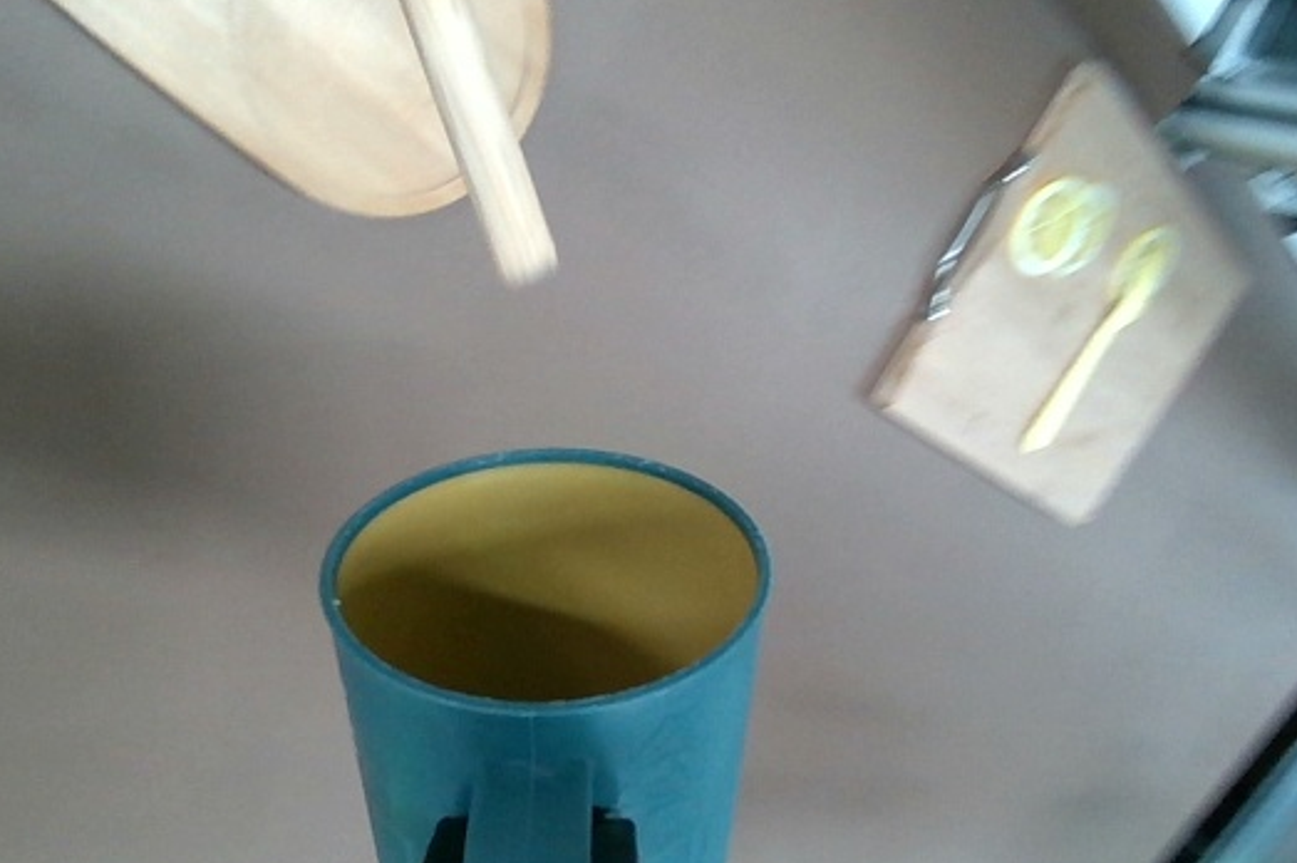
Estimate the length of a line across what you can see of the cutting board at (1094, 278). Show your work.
True size ≈ 24.1 cm
Opposite edges: (975, 468), (1170, 160)
Size in pixels = √((1170 - 975)² + (468 - 160)²) = 365 px
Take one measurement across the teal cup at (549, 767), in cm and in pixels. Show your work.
True size ≈ 6.7 cm
Opposite edges: (369, 807), (744, 726)
Size in pixels = √((744 - 369)² + (807 - 726)²) = 384 px
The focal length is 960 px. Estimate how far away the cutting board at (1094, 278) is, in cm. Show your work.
Depth = focal length × true size / size in pixels = 960 × 24.1 / 365 = 63.4 cm
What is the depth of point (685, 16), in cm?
43.6
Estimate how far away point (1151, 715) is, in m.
1.18
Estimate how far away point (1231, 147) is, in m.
0.60
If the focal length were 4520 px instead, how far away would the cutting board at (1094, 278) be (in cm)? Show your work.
Depth = focal length × true size / size in pixels = 4520 × 24.1 / 365 = 298.4 cm
